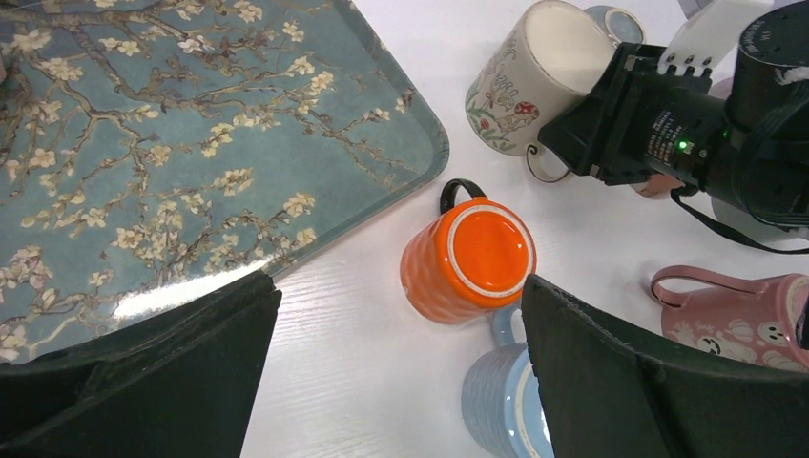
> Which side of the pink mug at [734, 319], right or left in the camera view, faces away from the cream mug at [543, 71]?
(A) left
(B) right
(B) right
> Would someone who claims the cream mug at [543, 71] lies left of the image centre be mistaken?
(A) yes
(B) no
(A) yes
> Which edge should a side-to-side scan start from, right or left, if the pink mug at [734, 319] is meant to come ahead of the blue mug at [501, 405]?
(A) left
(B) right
(B) right
